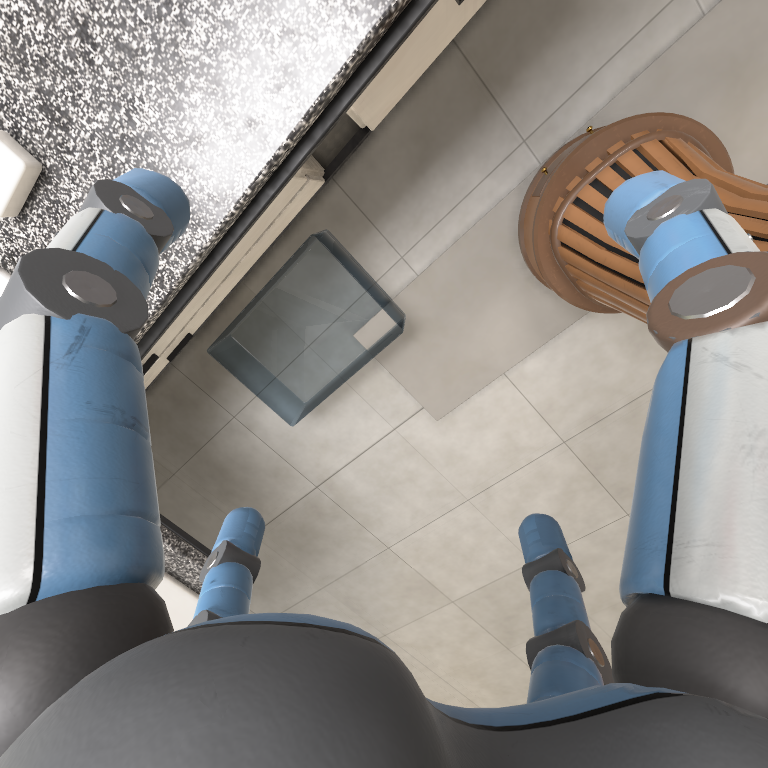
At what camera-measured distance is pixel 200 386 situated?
2030 mm

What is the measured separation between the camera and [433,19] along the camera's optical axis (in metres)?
0.99

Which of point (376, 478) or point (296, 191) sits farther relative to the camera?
point (376, 478)

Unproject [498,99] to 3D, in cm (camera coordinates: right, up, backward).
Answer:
(40.4, 100.3, -139.5)

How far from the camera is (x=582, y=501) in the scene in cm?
211.1

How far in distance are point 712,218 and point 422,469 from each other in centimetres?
209.7

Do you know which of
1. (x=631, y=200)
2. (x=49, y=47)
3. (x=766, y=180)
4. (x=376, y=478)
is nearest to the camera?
(x=631, y=200)

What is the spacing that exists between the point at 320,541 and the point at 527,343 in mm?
1682

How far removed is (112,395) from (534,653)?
0.529ft

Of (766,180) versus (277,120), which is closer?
(277,120)

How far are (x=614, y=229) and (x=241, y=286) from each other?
6.060 ft

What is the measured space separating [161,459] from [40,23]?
79.66 inches

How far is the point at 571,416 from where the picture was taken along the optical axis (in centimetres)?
190.1

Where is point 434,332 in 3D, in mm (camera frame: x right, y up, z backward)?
(226, 231, -1774)

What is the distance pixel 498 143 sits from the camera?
57.16 inches

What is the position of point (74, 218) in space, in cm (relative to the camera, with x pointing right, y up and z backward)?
(-7.2, 3.8, -9.2)

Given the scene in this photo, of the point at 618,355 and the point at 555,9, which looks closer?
the point at 555,9

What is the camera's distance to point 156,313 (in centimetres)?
90.8

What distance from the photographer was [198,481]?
2.31 m

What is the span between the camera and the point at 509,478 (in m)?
2.09

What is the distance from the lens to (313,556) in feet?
8.19

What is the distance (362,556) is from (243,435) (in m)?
1.06

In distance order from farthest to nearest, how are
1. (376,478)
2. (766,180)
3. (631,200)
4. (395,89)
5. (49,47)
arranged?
(376,478) > (766,180) > (395,89) > (49,47) > (631,200)
